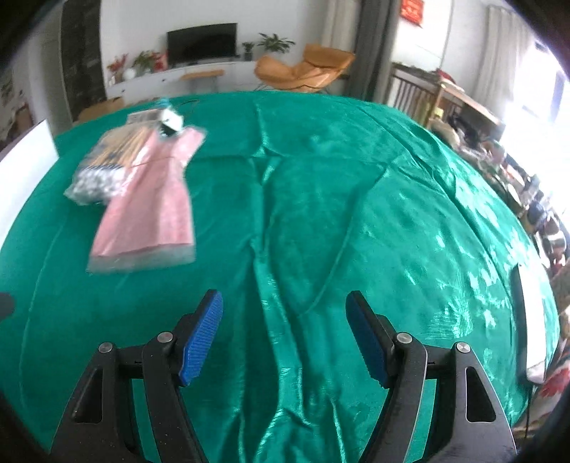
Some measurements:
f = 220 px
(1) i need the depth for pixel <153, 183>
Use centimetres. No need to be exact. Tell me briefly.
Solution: Relative to the camera, pixel <153, 183> sits at a depth of 17 centimetres.
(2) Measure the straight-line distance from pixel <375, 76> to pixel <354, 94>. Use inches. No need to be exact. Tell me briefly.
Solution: Pixel <375, 76> and pixel <354, 94> are 15 inches apart.
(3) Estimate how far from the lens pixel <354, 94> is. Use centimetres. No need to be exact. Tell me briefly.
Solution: The depth of pixel <354, 94> is 208 centimetres.
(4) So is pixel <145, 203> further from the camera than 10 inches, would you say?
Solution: no
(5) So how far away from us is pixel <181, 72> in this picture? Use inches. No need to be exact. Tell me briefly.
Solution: In this image, the depth of pixel <181, 72> is roughly 74 inches.
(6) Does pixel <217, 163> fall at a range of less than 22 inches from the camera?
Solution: yes
